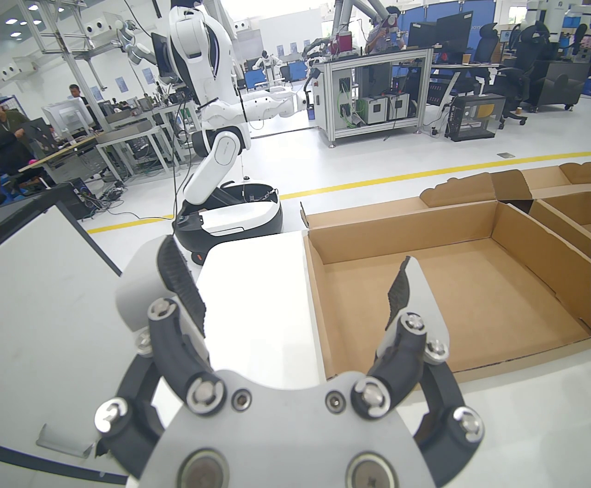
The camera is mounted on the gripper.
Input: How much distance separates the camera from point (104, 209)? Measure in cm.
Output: About 270.9 cm.
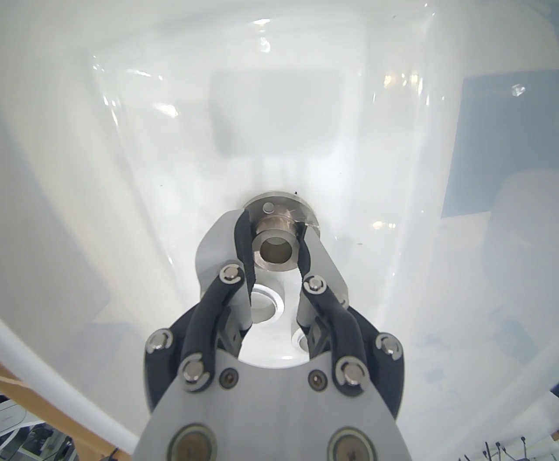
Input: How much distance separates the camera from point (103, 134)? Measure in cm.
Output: About 12.2 cm.
